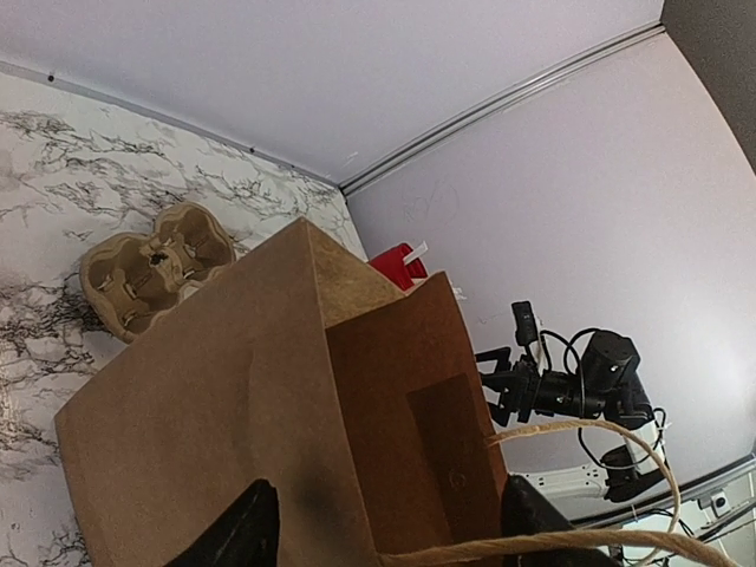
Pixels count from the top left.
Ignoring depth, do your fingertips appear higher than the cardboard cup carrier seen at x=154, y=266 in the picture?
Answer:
nope
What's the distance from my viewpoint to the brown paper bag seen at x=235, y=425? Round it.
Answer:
approximately 5 inches
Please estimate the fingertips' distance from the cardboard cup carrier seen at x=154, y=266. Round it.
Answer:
approximately 14 inches
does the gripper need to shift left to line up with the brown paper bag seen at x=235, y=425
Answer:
yep
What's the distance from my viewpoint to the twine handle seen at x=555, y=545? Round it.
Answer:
approximately 2 inches
